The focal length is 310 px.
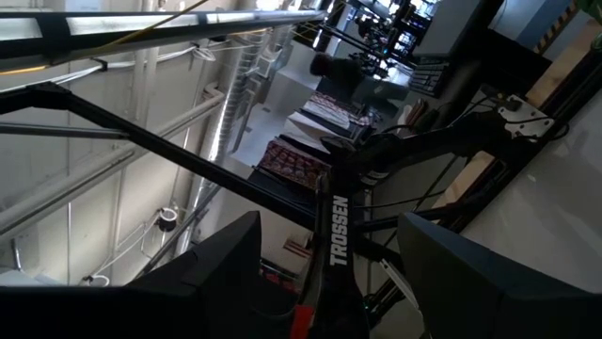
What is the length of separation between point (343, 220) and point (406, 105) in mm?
1167

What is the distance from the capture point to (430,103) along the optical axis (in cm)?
109.3

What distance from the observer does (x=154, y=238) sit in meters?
4.92

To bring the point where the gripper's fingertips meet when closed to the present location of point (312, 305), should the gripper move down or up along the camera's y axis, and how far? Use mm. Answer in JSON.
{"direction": "down", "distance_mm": 106}

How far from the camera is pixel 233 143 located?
570.9 centimetres

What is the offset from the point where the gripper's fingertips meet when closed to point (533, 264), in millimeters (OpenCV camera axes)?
(351, 126, 368)

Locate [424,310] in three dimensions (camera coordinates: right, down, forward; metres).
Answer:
(0.035, 0.040, 0.088)

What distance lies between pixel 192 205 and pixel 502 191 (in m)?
5.63

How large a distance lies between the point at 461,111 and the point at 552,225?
1.739 ft

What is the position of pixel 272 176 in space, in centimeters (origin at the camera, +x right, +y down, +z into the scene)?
(-39.8, 5.7, 386.3)

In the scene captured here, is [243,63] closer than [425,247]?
No

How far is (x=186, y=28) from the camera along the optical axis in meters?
2.08

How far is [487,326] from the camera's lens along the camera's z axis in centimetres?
6.3

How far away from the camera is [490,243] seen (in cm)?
59.1

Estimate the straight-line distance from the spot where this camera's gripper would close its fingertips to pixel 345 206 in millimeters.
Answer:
277

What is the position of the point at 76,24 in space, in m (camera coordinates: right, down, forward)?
(-0.968, -0.630, 1.294)

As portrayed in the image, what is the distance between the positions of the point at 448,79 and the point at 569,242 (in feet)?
2.32

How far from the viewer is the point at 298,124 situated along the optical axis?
5.24m

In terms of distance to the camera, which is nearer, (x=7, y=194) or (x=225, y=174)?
(x=225, y=174)

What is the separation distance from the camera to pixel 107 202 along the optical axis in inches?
137.59

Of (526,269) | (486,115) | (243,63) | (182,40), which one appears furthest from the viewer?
(243,63)

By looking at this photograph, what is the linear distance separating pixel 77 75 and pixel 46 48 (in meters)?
1.43

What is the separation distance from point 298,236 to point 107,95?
3.84 m

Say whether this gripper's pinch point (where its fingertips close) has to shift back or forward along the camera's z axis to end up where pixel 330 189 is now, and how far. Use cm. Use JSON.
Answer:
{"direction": "forward", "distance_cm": 28.5}

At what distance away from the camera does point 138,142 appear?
745mm

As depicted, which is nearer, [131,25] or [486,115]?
[486,115]

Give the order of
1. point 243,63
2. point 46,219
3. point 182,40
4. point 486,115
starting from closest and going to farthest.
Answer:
point 486,115 → point 182,40 → point 46,219 → point 243,63
